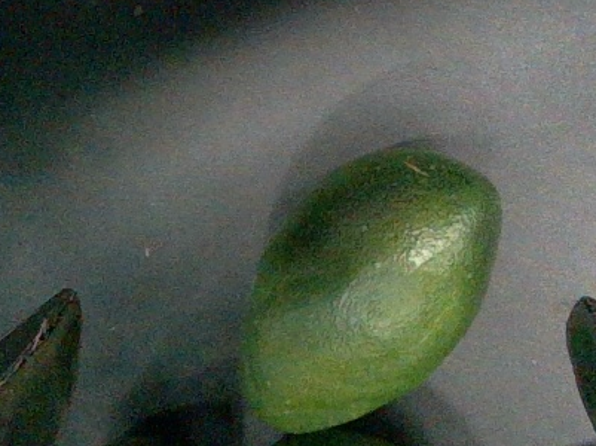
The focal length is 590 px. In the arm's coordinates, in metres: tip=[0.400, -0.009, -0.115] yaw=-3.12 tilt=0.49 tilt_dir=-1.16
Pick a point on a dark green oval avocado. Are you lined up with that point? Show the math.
Dark green oval avocado: at (372, 287)
Where the gripper would land: (340, 270)
Offset right in the image ≈ 0.007 m
Offset up in the image ≈ -0.003 m
Image right, in the arm's axes = (cos(yaw), sin(yaw)) = (cos(-3.12), sin(-3.12)) = (-1.000, -0.022)
Image up, in the arm's axes = (-sin(yaw), cos(yaw)) = (0.022, -1.000)
Move = offset right × image right + offset up × image up = 0.007 × (-1.000, -0.022) + (-0.003) × (0.022, -1.000) = (-0.007, 0.003) m
New position = tip + move = (0.400, -0.009) + (-0.007, 0.003) = (0.393, -0.006) m
Distance to move = √((-0.007)² + 0.003²) = 0.008 m
Lined up (within 0.02 m)? 0.008 < 0.02, so yes
